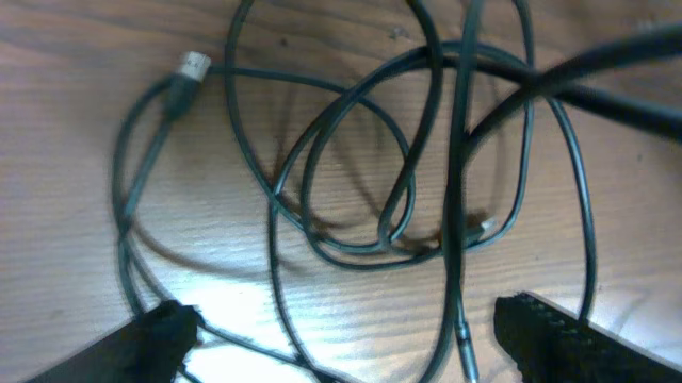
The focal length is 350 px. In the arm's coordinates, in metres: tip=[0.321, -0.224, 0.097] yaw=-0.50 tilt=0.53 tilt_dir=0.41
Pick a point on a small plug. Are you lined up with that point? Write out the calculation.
Small plug: at (193, 69)
Going straight down, the gripper lands at: (277, 243)
Gap right in the picture: about -0.044 m
Gap up in the picture: about 0.090 m
Picture right, in the arm's axes = (cos(yaw), sin(yaw)) = (cos(-0.50), sin(-0.50)) = (0.878, -0.479)
Picture up, in the arm's axes = (-sin(yaw), cos(yaw)) = (0.479, 0.878)
Move = gap right * picture right + gap up * picture up = -0.044 * (0.878, -0.479) + 0.090 * (0.479, 0.878) = (0.004, 0.100) m
Goal = tip + move = (0.321, -0.224) + (0.004, 0.100) = (0.325, -0.124) m
Length of the move = sqrt(0.004^2 + 0.100^2) = 0.100 m
Lined up (within 0.02 m)? 0.100 >= 0.02, so no
